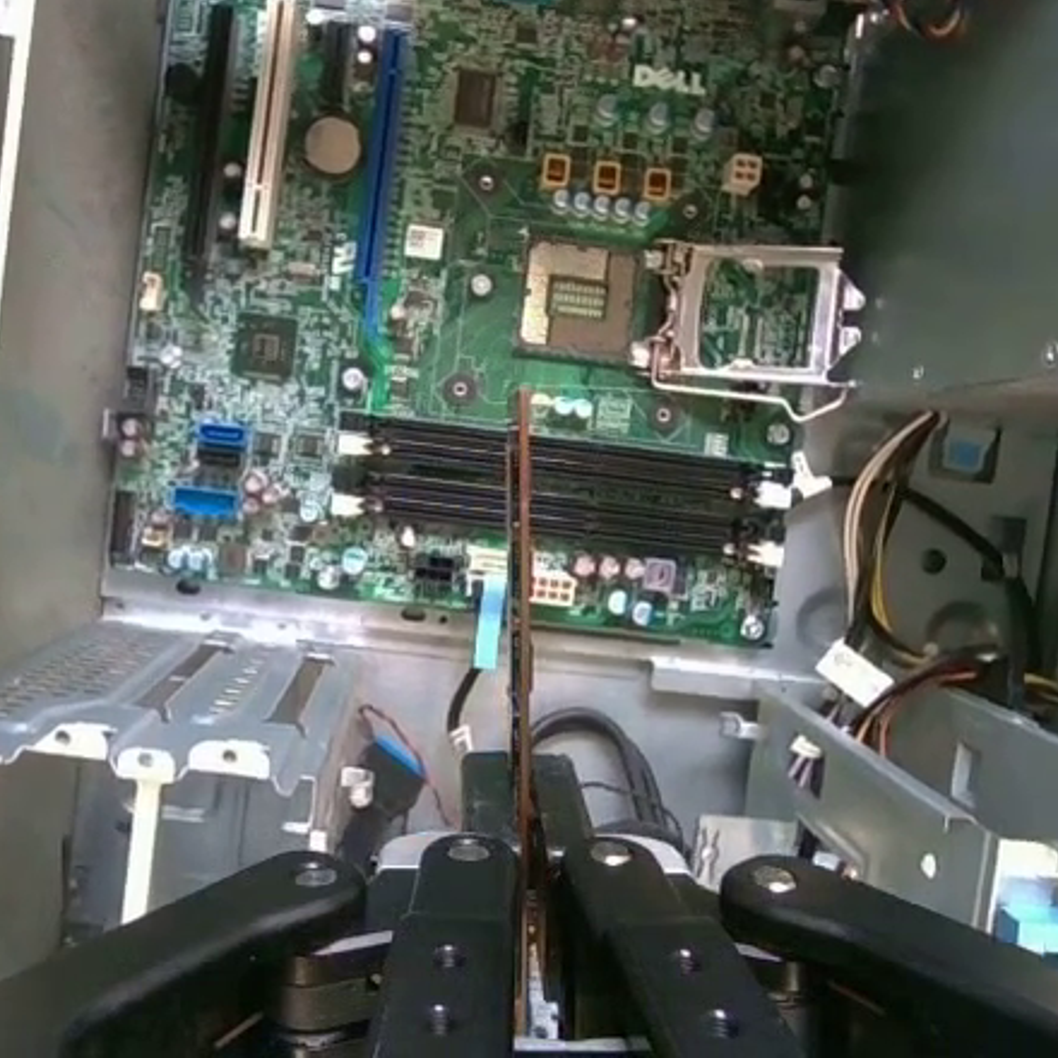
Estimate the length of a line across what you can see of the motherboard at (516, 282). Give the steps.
Actual size ≈ 24.3 cm
Edges: (147, 228), (816, 326)
Size in the image = √((816 − 147)² + (326 − 228)²) = 676 px
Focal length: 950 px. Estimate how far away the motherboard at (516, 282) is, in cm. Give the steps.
Depth = focal length × actual size ÷ size in the image = 950 × 24.3 ÷ 676 = 34.1 cm
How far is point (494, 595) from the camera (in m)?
0.333
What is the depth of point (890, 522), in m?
0.356
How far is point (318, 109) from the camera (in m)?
0.340
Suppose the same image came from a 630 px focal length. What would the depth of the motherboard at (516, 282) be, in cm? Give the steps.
Depth = focal length × actual size ÷ size in the image = 630 × 24.3 ÷ 676 = 22.6 cm
